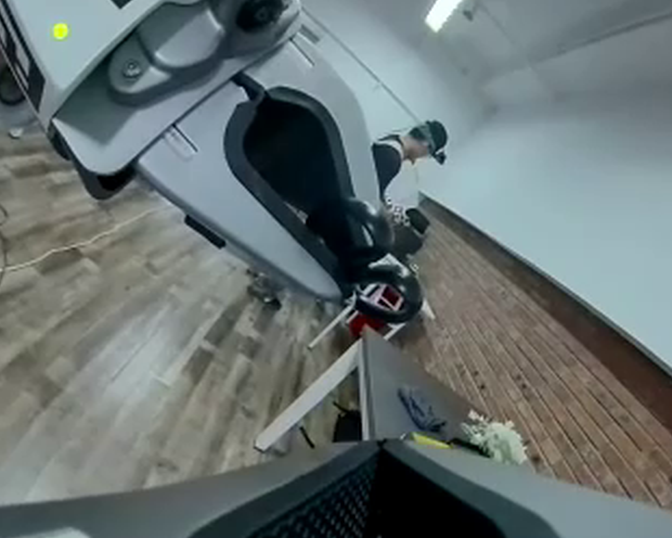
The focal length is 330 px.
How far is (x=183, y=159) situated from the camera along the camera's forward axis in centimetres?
11.0

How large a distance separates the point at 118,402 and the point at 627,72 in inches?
142.60

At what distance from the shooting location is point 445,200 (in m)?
3.413

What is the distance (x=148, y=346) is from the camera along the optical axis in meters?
1.355

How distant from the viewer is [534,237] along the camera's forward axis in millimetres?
1771

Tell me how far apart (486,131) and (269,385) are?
13.192ft

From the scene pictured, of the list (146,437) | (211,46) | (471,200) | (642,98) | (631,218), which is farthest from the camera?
(471,200)

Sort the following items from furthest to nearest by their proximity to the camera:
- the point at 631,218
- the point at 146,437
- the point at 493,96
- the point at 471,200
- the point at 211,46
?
the point at 493,96, the point at 471,200, the point at 631,218, the point at 146,437, the point at 211,46

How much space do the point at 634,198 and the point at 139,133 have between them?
6.340 feet

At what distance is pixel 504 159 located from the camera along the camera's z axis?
9.488 ft

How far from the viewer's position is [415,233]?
11.543 feet

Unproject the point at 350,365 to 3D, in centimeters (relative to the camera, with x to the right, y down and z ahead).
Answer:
(4.6, 34.9, 116.2)

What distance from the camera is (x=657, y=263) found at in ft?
3.075

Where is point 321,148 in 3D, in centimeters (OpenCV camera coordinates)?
(-0.7, -5.3, 14.2)

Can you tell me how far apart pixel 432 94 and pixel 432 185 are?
132.5 cm

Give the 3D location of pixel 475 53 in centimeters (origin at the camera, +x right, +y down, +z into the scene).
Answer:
(162.7, -268.7, 341.3)

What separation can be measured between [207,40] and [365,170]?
0.083 m

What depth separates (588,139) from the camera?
187.6cm

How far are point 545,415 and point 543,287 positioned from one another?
2.525 feet

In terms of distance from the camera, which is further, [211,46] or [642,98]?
[642,98]

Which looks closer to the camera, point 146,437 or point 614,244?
point 146,437

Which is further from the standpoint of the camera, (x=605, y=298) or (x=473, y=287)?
(x=473, y=287)

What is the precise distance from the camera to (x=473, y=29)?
2972mm
